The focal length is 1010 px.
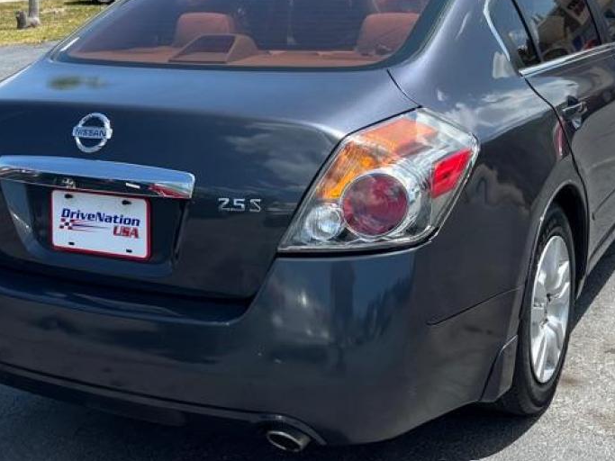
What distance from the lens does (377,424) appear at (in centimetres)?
260

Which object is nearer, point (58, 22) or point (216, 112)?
point (216, 112)

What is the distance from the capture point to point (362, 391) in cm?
252

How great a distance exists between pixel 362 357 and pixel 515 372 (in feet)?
2.56

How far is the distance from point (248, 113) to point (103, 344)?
0.73 m

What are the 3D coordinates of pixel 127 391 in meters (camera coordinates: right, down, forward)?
(-0.48, 0.43, 2.71)

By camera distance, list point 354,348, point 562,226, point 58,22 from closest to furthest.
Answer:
point 354,348 → point 562,226 → point 58,22

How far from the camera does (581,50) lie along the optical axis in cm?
386

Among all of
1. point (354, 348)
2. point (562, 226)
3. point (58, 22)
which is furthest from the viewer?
point (58, 22)

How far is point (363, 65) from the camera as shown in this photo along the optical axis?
115 inches

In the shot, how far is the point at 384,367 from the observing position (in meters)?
2.53

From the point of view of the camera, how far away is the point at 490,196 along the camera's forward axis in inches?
110

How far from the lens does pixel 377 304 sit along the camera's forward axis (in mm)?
2492

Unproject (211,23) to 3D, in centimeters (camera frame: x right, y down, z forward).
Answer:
(-33, -71, 347)

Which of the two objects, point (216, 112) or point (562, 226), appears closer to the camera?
point (216, 112)

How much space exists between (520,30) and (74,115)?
1.55 m

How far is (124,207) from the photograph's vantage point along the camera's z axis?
8.84 ft

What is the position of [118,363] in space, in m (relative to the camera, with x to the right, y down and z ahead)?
(-0.50, 0.35, 2.69)

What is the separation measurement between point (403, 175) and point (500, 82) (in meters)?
0.72

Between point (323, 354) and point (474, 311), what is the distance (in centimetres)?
51

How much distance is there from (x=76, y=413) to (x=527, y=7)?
215 centimetres

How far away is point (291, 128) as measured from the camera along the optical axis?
2588 millimetres
